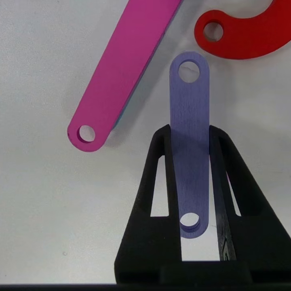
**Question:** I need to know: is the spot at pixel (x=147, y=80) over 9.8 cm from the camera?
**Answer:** yes

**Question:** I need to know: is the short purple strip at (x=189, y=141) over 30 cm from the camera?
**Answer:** no

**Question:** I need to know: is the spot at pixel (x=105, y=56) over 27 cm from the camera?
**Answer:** no

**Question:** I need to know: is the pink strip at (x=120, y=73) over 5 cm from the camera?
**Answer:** yes

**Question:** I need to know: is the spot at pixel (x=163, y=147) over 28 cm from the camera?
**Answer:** no

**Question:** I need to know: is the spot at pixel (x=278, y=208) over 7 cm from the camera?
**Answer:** yes

